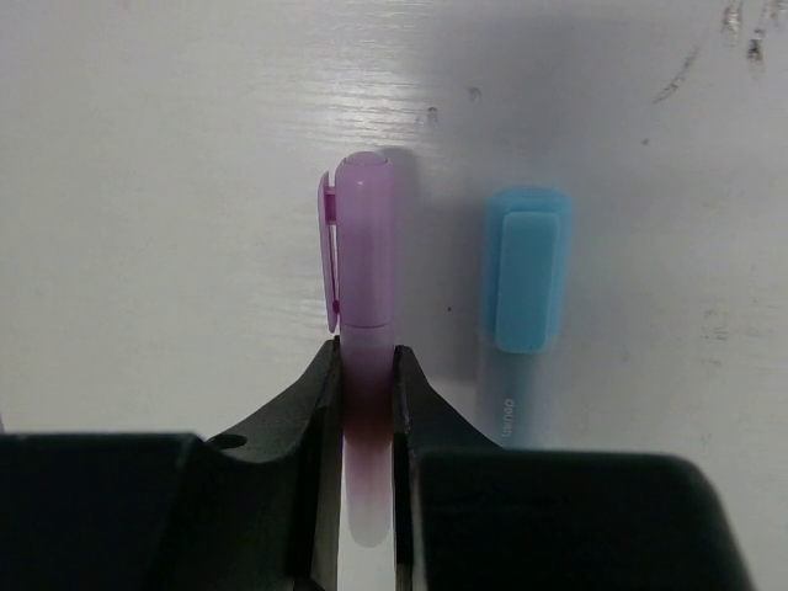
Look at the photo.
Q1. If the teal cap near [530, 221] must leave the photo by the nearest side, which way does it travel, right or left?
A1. right

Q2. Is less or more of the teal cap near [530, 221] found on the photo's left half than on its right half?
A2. less

